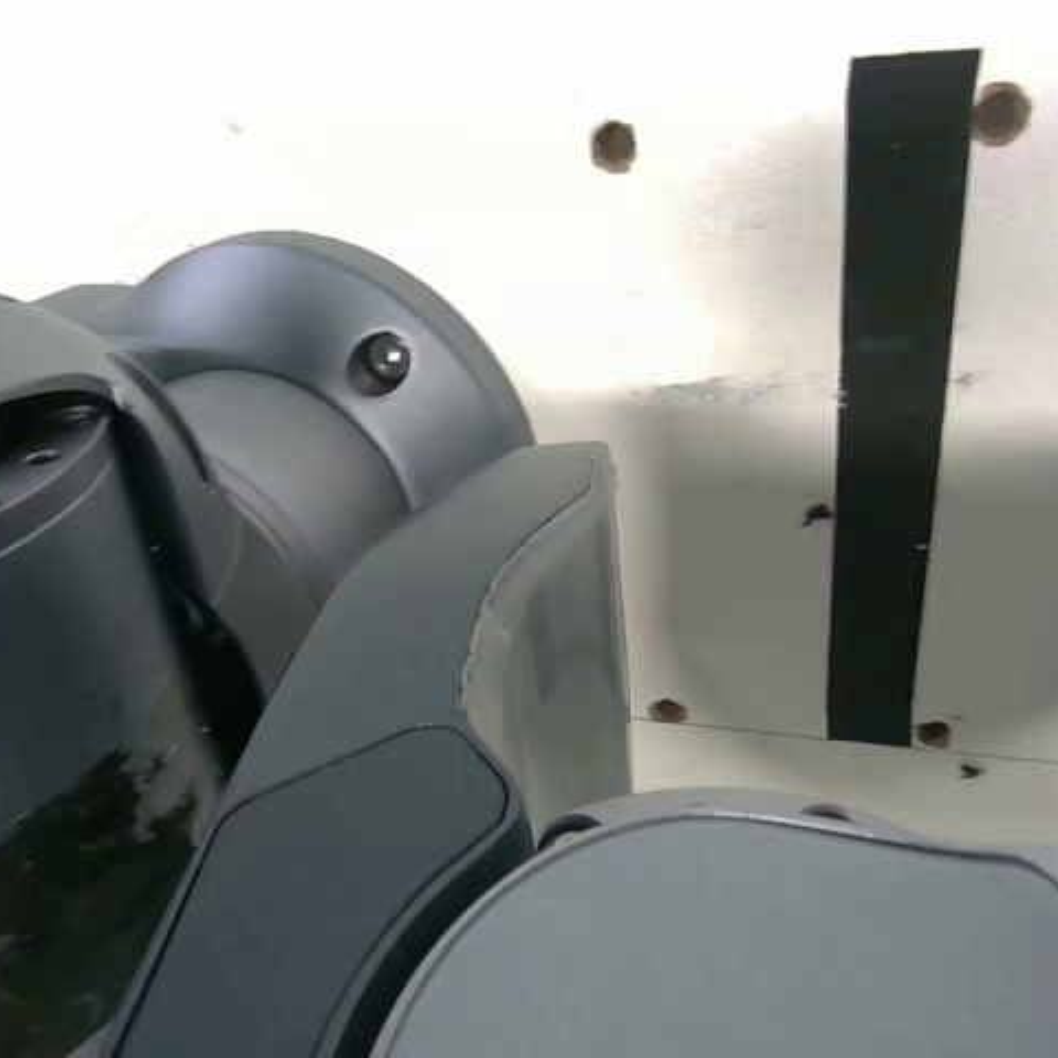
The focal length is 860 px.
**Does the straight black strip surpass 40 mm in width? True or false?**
false

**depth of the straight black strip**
140 mm

